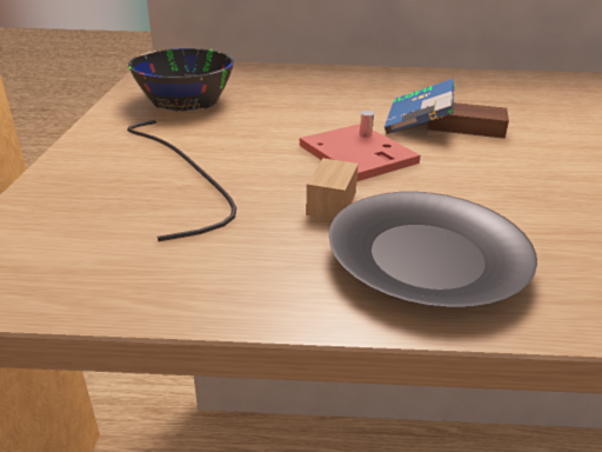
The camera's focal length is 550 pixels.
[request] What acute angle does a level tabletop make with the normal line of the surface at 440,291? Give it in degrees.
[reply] roughly 68 degrees
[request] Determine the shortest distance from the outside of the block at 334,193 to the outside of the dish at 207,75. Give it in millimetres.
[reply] roughly 209 mm
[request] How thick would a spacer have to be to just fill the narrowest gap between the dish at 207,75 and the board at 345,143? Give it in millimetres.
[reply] roughly 133 mm
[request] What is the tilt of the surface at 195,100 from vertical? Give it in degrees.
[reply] roughly 30 degrees
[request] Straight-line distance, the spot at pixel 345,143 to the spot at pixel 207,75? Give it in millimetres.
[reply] roughly 177 mm
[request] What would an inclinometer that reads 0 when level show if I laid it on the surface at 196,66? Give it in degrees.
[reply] roughly 65 degrees
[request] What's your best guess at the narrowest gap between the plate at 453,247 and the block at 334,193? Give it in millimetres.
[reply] roughly 4 mm
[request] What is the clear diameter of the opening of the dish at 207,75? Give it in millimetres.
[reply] roughly 116 mm
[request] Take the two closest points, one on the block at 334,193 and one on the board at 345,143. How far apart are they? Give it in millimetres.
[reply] roughly 19 mm
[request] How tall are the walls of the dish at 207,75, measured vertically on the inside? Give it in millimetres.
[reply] roughly 42 mm
